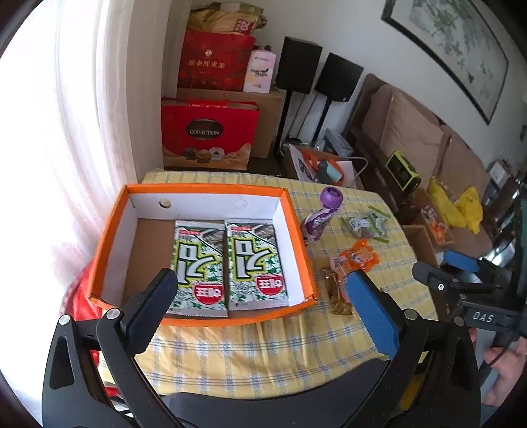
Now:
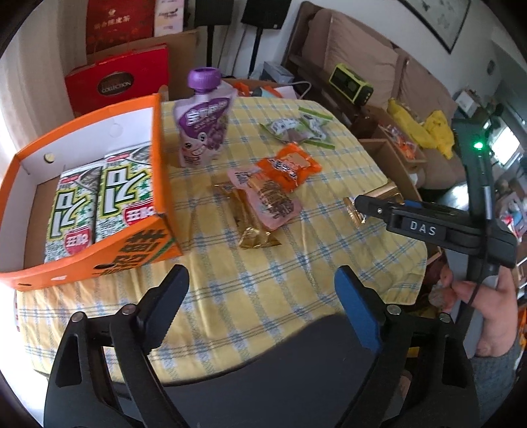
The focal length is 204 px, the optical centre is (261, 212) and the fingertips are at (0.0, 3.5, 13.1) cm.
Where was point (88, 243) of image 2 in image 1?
[221, 297]
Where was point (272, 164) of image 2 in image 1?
[350, 256]
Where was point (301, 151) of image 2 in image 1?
[368, 246]
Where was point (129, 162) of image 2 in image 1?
[253, 236]
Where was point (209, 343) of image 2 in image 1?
[307, 371]
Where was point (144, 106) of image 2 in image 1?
[272, 195]
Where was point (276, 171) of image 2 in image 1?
[353, 262]
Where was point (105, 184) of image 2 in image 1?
[235, 252]
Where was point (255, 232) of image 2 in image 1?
[342, 305]
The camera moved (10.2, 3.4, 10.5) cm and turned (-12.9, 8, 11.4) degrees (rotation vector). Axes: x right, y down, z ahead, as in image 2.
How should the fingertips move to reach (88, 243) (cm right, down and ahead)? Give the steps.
Same point in image 1: (221, 297)
Lens distortion: too large to triangulate
Estimated depth ≈ 14.3 cm
Right of the camera ≈ -16.9 cm
Down from the camera ≈ 3.0 cm
From the fingertips = (right, down, depth) - fingertips = (-16.9, 3.0, 14.3) - (0.0, 3.5, 13.1) = (-16.9, -0.5, 1.2) cm
Is that point where the fingertips would close? no
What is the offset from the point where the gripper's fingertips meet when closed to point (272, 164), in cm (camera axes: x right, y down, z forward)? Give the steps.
Same point in image 1: (350, 256)
Lens distortion: too large to triangulate
Estimated depth ≈ 25.3 cm
Right of the camera ≈ 1.4 cm
Down from the camera ≈ -6.1 cm
From the fingertips = (right, down, depth) - fingertips = (1.4, -6.1, 25.3) - (0.0, 3.5, 13.1) = (1.4, -9.6, 12.2) cm
Is that point where the fingertips would close? no
